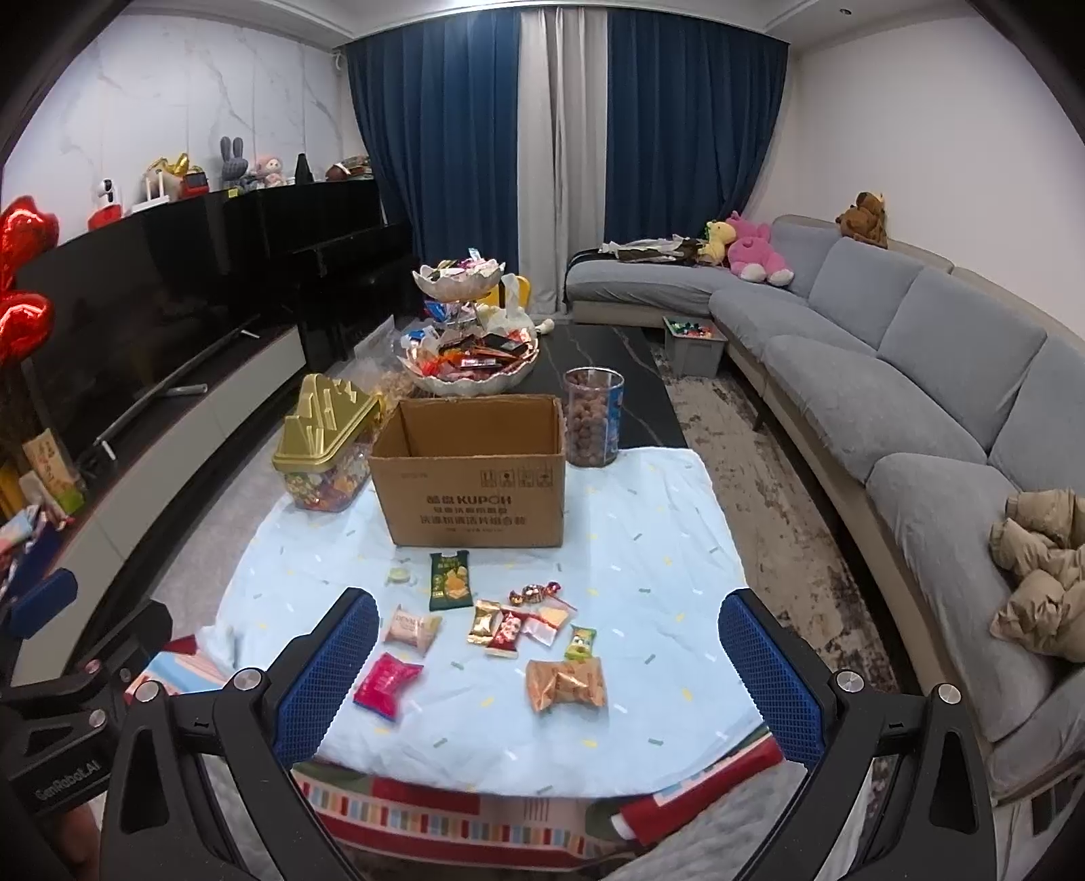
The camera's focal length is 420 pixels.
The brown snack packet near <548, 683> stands 0.040m high.
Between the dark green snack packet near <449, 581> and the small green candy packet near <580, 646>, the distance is 0.180m.
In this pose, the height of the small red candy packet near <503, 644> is 0.016m.
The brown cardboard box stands 0.150m high.
